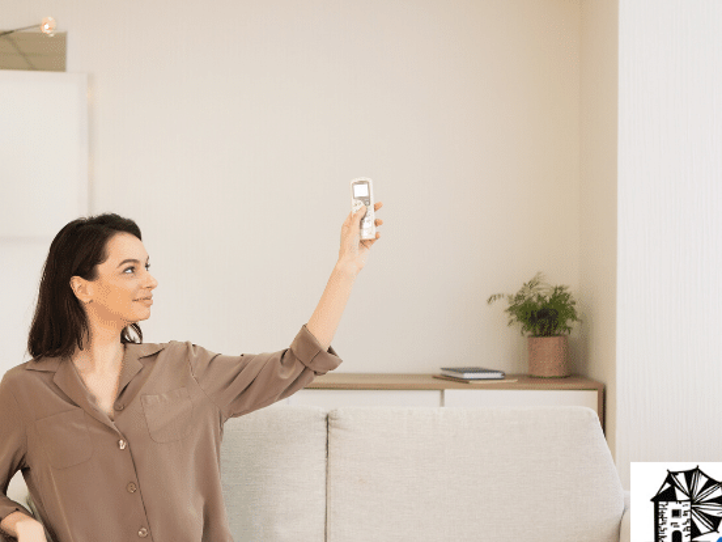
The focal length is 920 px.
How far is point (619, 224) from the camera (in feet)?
10.6

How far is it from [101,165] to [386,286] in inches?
51.1

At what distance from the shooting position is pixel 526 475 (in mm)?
2046

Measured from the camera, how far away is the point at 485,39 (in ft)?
12.9

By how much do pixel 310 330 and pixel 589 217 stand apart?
6.95ft

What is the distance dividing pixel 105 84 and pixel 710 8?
2414mm

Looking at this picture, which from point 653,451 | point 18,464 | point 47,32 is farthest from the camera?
point 47,32

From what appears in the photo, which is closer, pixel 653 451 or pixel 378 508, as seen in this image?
pixel 378 508

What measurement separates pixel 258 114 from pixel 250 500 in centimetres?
222

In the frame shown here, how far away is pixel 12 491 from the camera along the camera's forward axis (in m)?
3.47

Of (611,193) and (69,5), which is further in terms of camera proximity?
(69,5)

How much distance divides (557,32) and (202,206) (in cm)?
168

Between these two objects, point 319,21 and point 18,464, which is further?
point 319,21

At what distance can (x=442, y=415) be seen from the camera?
212 centimetres

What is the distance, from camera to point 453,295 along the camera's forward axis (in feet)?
12.8

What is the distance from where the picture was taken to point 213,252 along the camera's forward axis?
392 cm

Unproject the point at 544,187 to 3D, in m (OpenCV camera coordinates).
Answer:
(0.78, -0.35, 3.90)

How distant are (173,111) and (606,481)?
8.44ft

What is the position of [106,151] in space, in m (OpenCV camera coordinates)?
(-1.07, -0.50, 3.91)

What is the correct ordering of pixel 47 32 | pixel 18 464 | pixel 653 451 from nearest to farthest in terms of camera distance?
pixel 18 464
pixel 653 451
pixel 47 32

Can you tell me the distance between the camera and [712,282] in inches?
124

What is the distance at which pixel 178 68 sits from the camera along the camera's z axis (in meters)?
3.93

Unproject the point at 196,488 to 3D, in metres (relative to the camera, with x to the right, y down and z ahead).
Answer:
(-0.33, 0.44, 1.87)
